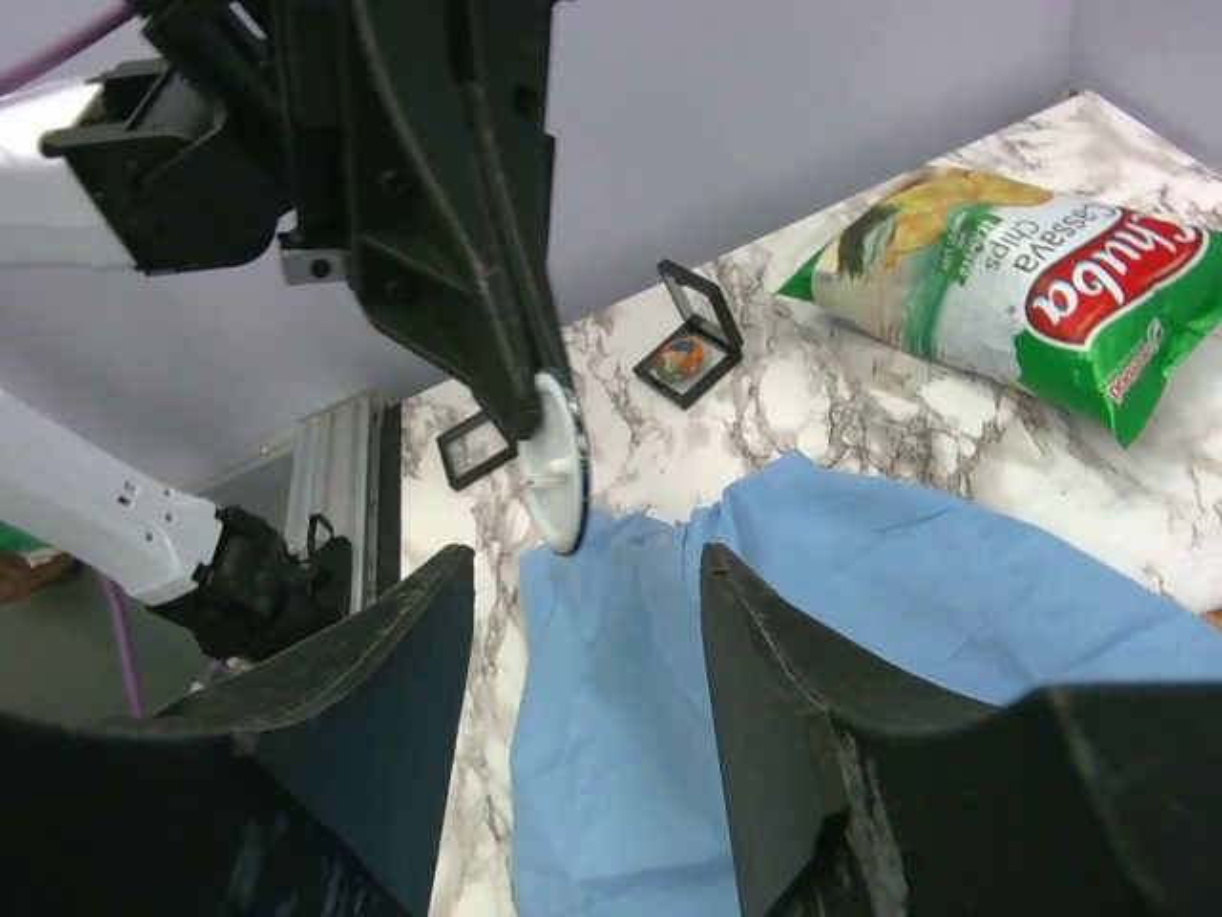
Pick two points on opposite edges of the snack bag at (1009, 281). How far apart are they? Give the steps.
Physical size ≈ 12.5 cm
Edge pixels: (972, 371), (1048, 192)
Size in pixels = √((1048 - 972)² + (371 - 192)²) = 194 px
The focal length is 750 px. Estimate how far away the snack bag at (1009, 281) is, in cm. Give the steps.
Distance from the camera = focal length × physical size / size in pixels = 750 × 12.5 / 194 = 48.3 cm
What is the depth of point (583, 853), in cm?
38.3
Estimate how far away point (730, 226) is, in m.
0.738
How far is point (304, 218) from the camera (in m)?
0.210
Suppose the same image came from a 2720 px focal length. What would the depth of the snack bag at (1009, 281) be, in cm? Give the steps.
Distance from the camera = focal length × physical size / size in pixels = 2720 × 12.5 / 194 = 175.3 cm
